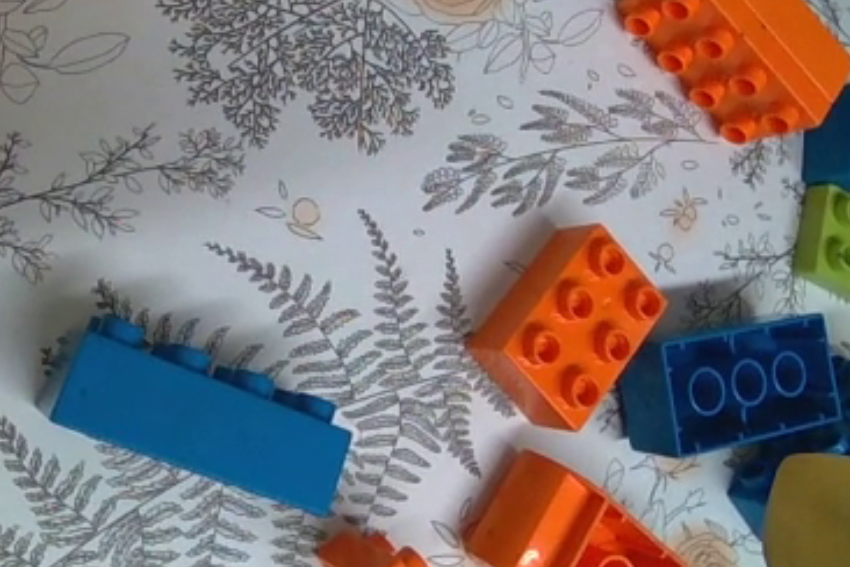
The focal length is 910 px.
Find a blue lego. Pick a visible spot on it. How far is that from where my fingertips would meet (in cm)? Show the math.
Where the fingertips would meet: pixel (317, 502), depth ≈ 9.4 cm
Blue lego: pixel (203, 414), depth ≈ 18.9 cm
Forward = object depth − fingertip depth = 18.9 − 9.4 = 9.5 cm
Right of the fingertips ≈ -2.2 cm
Down from the fingertips ≈ 1.6 cm
Total distance = √(forward² + right² + down²) = √(9.5² + (-2.2)² + 1.6²) = 9.9 cm
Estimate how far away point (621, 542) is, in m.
0.239
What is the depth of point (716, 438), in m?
0.252
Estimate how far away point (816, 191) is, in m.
0.302
